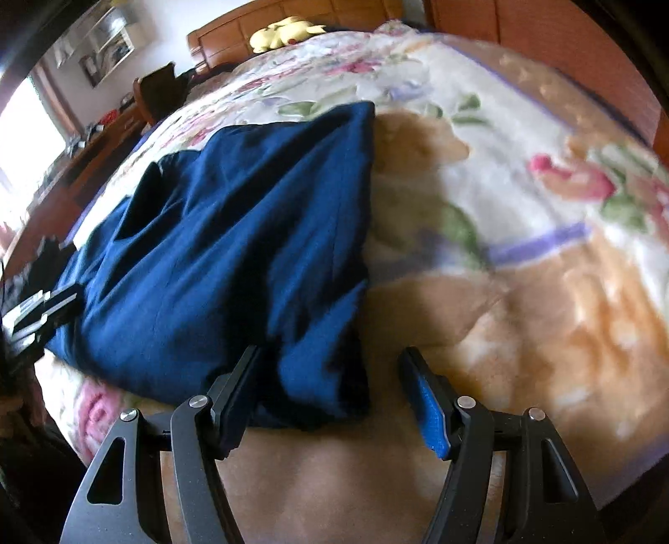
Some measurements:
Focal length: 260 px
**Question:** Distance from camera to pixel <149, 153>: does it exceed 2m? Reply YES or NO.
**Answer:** NO

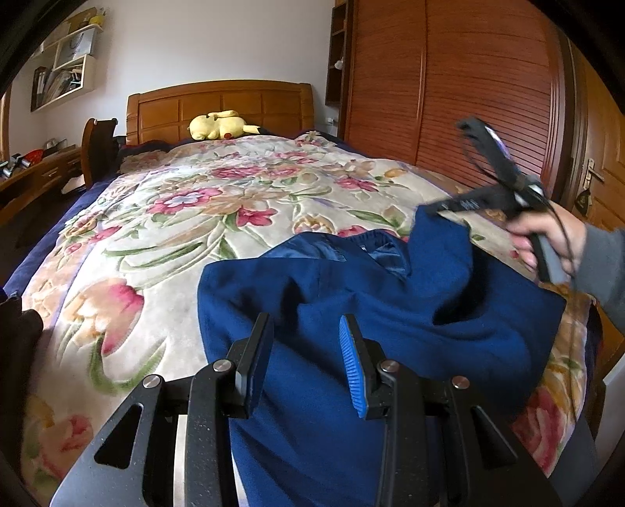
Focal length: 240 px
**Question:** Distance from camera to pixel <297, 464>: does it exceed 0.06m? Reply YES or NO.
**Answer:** YES

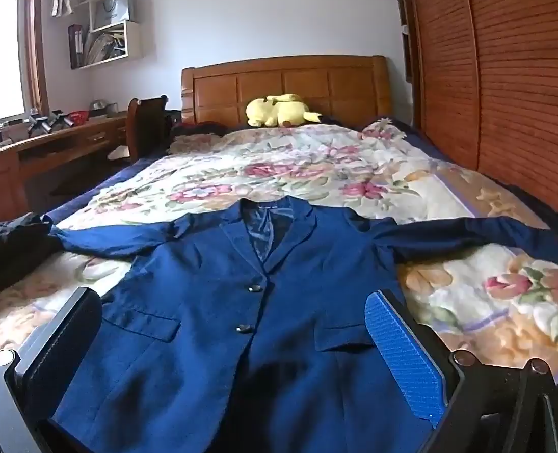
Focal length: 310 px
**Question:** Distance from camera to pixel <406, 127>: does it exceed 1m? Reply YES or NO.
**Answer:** YES

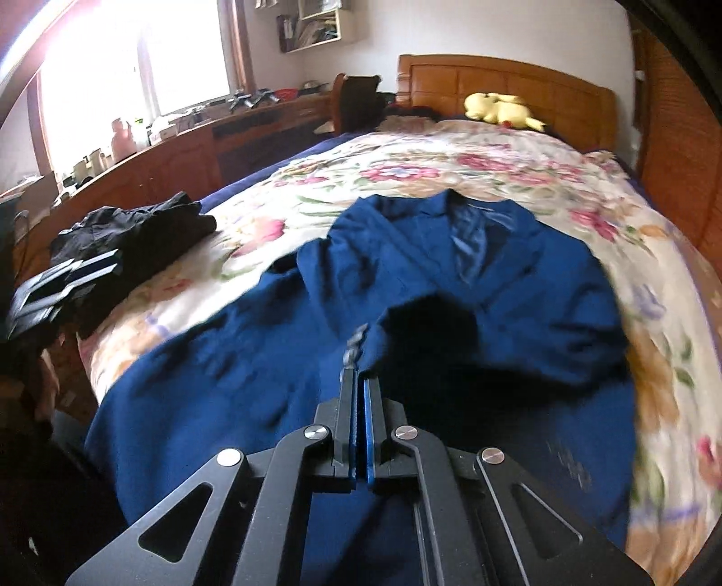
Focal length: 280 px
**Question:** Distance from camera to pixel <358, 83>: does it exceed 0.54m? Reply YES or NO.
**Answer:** YES

